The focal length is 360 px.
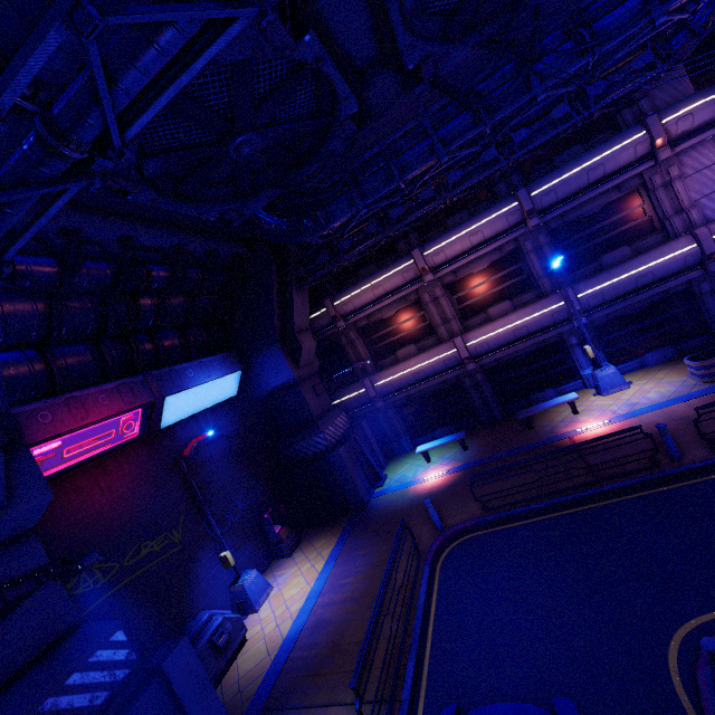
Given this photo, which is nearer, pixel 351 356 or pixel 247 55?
pixel 247 55

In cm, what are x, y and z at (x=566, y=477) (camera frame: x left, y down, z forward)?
(-646, 370, 1102)

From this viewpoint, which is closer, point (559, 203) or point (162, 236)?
point (162, 236)

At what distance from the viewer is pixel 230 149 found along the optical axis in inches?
306

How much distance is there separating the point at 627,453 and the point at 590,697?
7.18 metres

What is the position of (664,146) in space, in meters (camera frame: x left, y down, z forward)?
(-11.55, -7.93, 13.47)

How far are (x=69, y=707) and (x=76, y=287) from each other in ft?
29.2

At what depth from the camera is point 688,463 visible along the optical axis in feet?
30.3

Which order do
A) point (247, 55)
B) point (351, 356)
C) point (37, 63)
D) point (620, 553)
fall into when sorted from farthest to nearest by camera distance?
1. point (351, 356)
2. point (620, 553)
3. point (247, 55)
4. point (37, 63)

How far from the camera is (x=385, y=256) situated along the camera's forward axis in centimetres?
1844

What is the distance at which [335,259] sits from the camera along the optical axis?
612 inches

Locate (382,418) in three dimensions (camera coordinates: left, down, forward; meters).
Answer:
(-1.38, 3.33, 19.58)

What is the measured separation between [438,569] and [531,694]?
4.04 meters

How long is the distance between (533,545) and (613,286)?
36.7ft

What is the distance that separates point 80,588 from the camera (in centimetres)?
919

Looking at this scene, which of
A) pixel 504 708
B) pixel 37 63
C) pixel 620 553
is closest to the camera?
pixel 37 63

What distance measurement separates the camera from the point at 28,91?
3.25 meters

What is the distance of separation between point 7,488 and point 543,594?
10.8 metres

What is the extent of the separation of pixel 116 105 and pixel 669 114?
59.9 ft

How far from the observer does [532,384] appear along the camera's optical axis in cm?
1753

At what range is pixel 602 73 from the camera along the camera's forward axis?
38.9ft

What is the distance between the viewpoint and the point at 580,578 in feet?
25.6

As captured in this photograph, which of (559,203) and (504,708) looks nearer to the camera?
(504,708)
